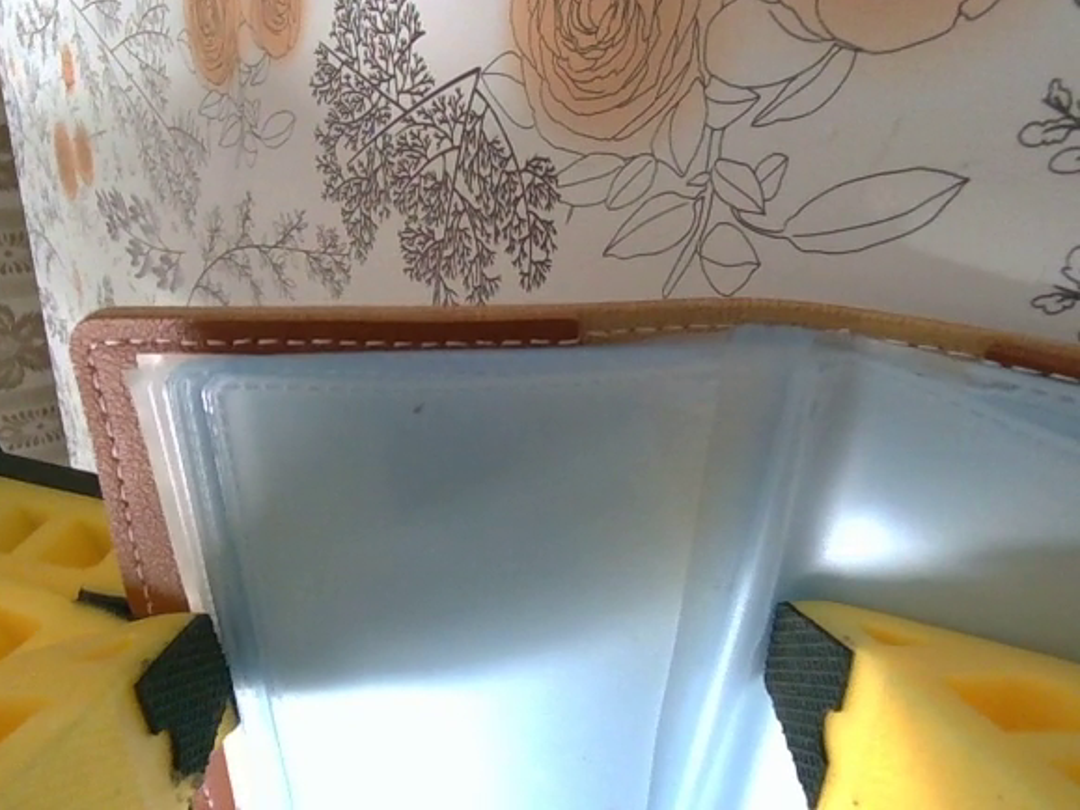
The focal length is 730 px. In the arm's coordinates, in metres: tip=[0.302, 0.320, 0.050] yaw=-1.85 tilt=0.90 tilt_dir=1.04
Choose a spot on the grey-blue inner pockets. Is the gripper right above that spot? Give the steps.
Grey-blue inner pockets: at (446, 549)
Going straight down, the gripper lands at: (497, 639)
Gap right in the image: about -0.001 m
Gap up in the image: about 0.014 m
Image right, in the arm's axes = (cos(yaw), sin(yaw)) = (cos(-1.85), sin(-1.85)) = (-0.276, -0.961)
Image up, in the arm's axes = (-sin(yaw), cos(yaw)) = (0.961, -0.276)
Move = gap right * image right + gap up * image up = -0.001 * (-0.276, -0.961) + 0.014 * (0.961, -0.276) = (0.014, -0.003) m
New position = tip + move = (0.302, 0.320) + (0.014, -0.003) = (0.316, 0.317) m
Distance to move = sqrt(0.014^2 + (-0.003)^2) = 0.014 m
Lined up (within 0.02 m)? 0.014 < 0.02, so yes
